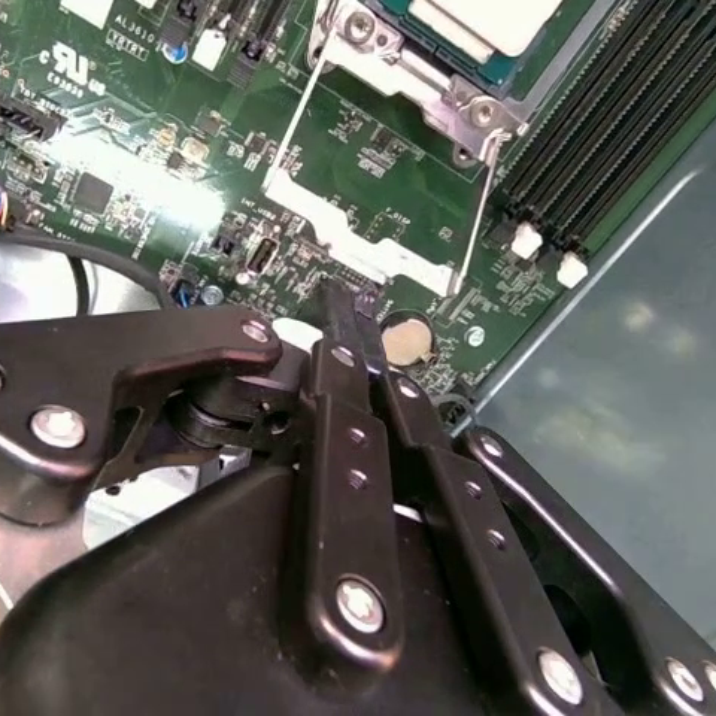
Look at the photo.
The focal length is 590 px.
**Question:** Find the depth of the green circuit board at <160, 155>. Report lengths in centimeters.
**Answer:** Approximately 19.2 centimeters.

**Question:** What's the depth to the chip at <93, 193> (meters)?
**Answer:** Depth: 0.197 meters.

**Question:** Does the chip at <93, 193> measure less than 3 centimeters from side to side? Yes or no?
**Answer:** yes

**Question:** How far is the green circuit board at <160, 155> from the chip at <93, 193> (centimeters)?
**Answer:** Roughly 2.7 centimeters in a straight line.

